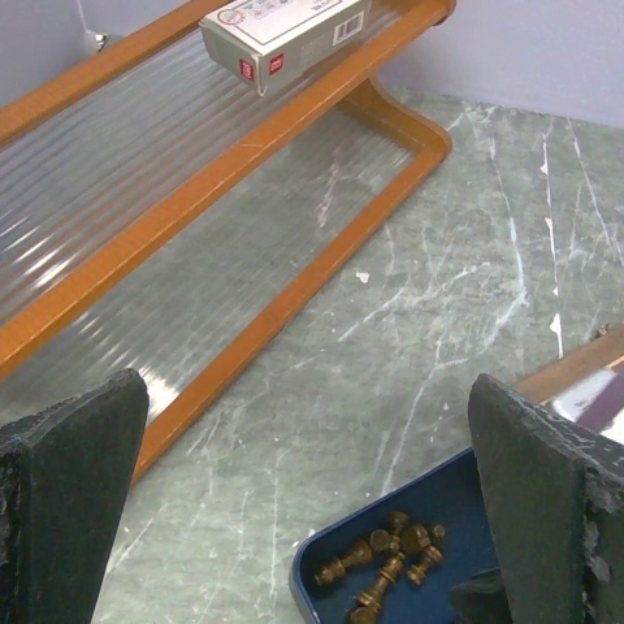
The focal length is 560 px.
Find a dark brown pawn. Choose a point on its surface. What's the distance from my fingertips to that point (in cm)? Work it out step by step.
Where the fingertips would meet: at (305, 381), depth: about 14.9 cm
Dark brown pawn: at (359, 555), depth: about 37.1 cm
Ahead = object depth - fingertip depth = 37.1 - 14.9 = 22.2 cm
Right of the fingertips: about 2.6 cm
Down from the fingertips: about 14.2 cm
Distance = sqrt(ahead^2 + right^2 + down^2) = sqrt(22.2^2 + 2.6^2 + 14.2^2) = 26.5 cm
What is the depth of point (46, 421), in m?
0.104
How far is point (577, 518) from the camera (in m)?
0.084
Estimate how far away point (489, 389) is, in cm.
13.1
